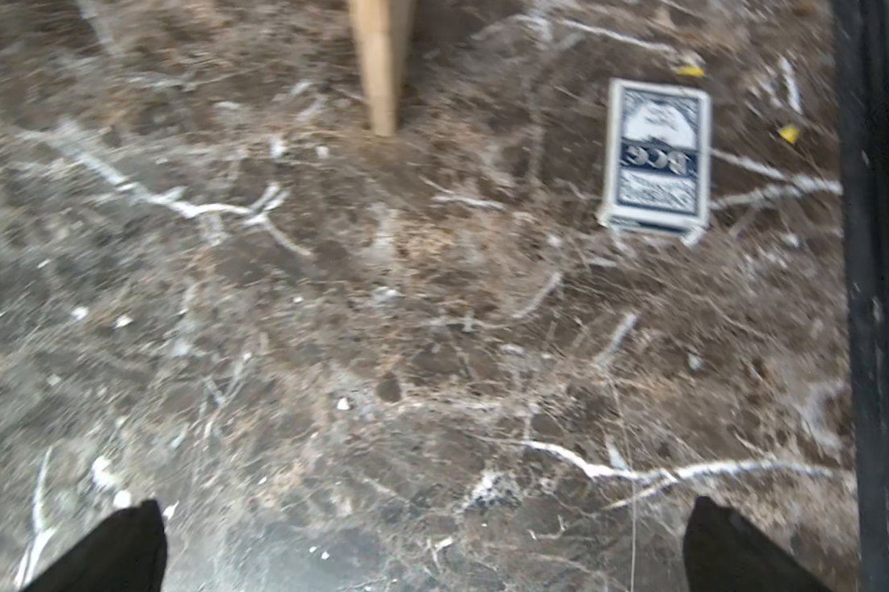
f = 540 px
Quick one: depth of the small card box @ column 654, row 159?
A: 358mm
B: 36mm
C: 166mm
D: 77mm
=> A
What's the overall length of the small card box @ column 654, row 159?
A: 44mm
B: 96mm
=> B
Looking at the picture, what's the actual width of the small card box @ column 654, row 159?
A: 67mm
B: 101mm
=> A
